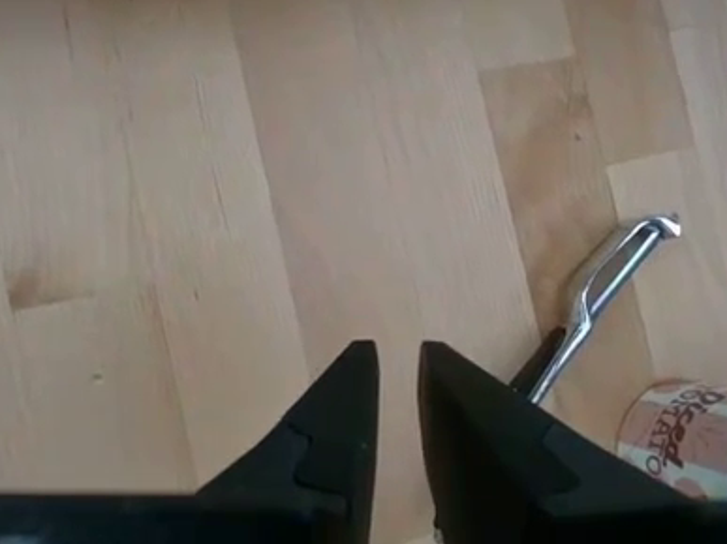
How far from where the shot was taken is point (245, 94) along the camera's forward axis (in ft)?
0.747

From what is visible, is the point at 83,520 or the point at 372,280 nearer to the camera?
the point at 83,520

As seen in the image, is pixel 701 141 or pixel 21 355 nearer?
pixel 21 355

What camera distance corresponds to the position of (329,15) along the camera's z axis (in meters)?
0.238

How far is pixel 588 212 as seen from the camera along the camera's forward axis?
10.18 inches

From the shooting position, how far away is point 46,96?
211 millimetres

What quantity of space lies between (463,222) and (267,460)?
0.638 ft

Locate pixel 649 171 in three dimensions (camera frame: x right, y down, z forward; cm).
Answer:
(12.4, -4.4, 26.7)

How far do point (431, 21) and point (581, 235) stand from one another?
0.108 m

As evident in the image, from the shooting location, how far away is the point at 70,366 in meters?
0.208

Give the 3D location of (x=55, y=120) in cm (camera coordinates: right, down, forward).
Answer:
(-11.0, -5.4, 21.1)

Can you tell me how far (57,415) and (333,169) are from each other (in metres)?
0.132

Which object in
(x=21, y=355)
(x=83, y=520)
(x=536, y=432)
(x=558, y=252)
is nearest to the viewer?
(x=83, y=520)

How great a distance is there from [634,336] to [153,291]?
0.196 m

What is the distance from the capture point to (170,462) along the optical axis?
0.699 feet

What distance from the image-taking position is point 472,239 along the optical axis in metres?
0.245

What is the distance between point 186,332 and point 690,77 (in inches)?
9.62

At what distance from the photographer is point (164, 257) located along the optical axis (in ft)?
0.713

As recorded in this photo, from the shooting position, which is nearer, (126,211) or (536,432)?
(536,432)

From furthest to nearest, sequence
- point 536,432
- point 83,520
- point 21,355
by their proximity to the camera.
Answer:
point 21,355 > point 536,432 > point 83,520

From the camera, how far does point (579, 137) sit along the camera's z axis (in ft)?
0.852

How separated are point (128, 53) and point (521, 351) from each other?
0.622ft

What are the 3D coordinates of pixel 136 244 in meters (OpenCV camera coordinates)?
(-0.082, -0.010, 0.215)
